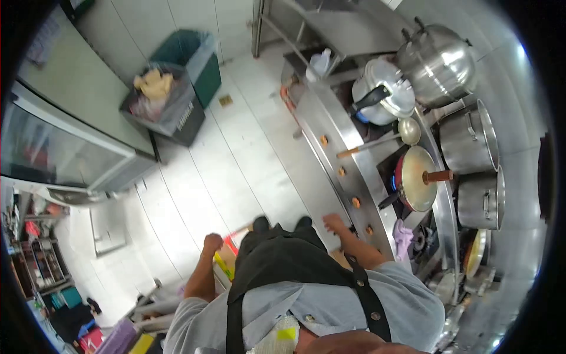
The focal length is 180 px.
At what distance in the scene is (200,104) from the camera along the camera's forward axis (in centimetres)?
112.9

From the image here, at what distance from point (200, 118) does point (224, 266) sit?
112.2cm

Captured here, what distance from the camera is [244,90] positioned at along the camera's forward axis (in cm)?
138.1

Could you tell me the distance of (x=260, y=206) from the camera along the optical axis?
1.29 metres

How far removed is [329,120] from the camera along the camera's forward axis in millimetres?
703

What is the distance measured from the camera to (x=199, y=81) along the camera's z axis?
1.00 metres

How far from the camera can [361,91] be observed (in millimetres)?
615

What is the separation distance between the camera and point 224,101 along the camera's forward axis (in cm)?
139.7

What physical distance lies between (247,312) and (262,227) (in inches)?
40.48

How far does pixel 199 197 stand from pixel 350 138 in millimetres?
1064

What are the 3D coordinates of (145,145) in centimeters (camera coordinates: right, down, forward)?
(-88.2, -22.7, 99.2)

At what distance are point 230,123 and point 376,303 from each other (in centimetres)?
140.0

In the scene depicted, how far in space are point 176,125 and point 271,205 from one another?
33.18 inches

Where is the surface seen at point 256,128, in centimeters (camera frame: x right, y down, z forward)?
(-14.9, -38.6, 138.3)

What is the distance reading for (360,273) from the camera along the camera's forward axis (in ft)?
0.81

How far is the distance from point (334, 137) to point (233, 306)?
71.4 centimetres

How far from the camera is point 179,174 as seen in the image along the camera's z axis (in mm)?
1237

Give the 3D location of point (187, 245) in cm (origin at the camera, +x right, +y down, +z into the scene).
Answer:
(-66.6, 50.9, 119.8)
